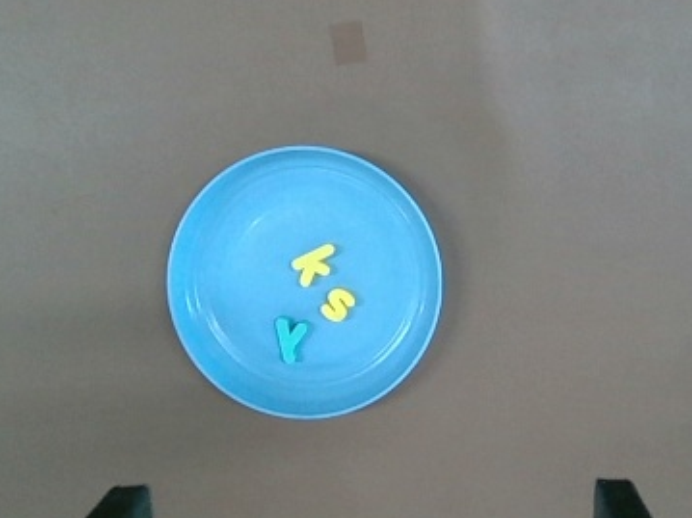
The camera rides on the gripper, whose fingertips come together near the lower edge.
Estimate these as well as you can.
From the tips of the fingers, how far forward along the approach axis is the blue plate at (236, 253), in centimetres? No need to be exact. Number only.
39
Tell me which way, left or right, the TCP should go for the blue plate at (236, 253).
left
